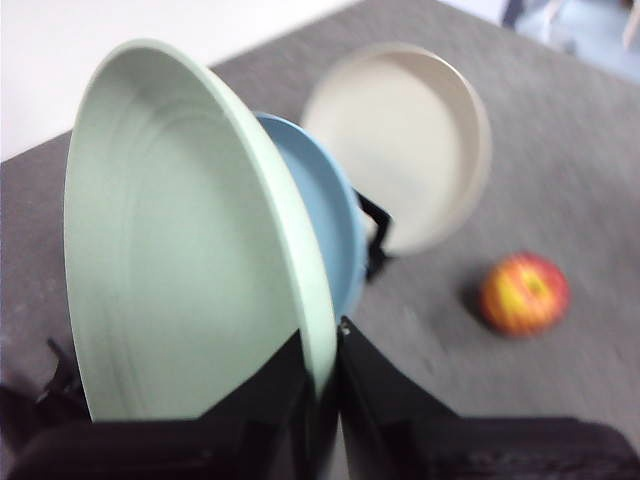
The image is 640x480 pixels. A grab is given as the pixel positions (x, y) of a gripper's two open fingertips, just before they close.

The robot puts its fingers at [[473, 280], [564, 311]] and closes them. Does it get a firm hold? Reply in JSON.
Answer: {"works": true}

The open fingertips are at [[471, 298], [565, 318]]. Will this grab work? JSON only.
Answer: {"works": true}

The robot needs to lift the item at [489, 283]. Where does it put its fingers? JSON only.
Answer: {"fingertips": [[477, 274], [562, 329]]}

